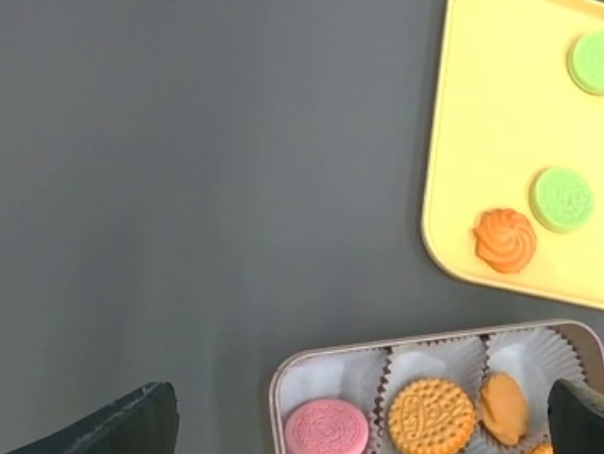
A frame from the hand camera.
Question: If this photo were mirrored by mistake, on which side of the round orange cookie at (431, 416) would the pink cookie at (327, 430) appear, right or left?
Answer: Right.

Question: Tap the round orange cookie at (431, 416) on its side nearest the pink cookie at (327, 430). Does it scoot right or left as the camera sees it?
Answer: Right.

